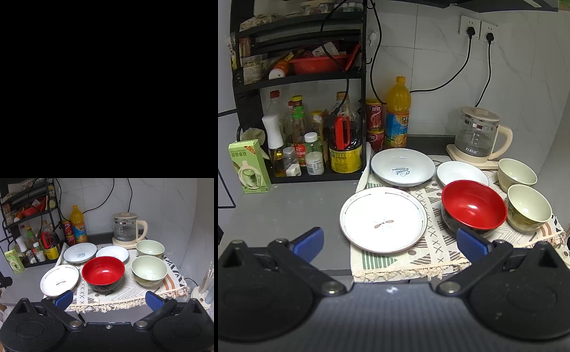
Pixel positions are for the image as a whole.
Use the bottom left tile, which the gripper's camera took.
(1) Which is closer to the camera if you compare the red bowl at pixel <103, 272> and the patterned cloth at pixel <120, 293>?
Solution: The patterned cloth is nearer.
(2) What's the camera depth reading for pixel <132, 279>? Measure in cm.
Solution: I'd estimate 48.7 cm.
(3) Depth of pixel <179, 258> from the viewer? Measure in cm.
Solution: Maybe 107.0 cm.
